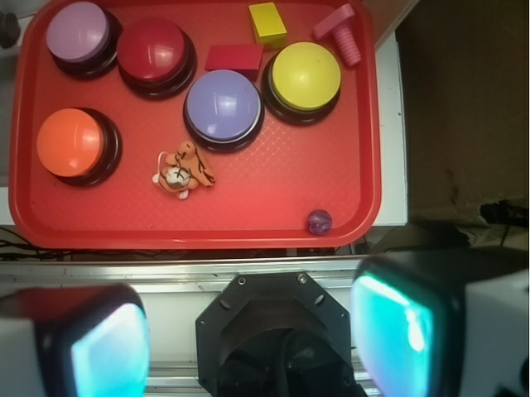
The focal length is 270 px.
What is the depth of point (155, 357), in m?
0.279
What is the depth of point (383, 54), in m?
0.306
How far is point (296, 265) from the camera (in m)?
0.280
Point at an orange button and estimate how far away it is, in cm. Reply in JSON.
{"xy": [73, 145], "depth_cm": 25.8}
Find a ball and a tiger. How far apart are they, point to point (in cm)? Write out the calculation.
Ball: pixel (320, 220), depth ≈ 27.9 cm
Tiger: pixel (183, 169), depth ≈ 26.5 cm
Gap in the image plane ≈ 14.6 cm
Depth gap = 27.9 − 26.5 = 1.4 cm
Total distance = √(gap in the image plane² + depth gap²) = √(14.6² + 1.4²) = 14.7 cm
